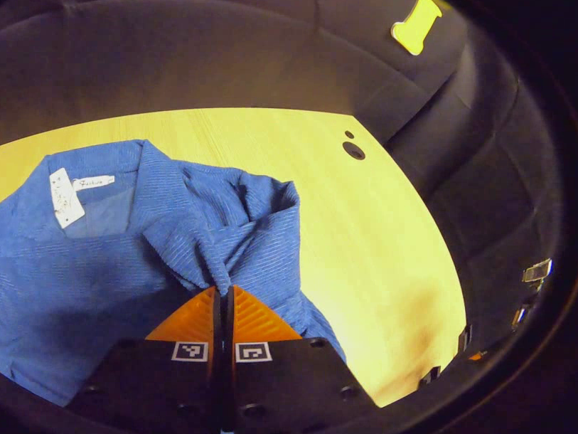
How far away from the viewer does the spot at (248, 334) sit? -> Approximately 0.089 metres.
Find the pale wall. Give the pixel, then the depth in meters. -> I don't see any pale wall in this image.
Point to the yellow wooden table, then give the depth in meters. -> (372, 234), 0.357 metres
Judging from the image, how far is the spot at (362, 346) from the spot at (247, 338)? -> That's roughly 0.248 metres.
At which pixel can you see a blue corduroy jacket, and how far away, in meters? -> (66, 262), 0.125 metres
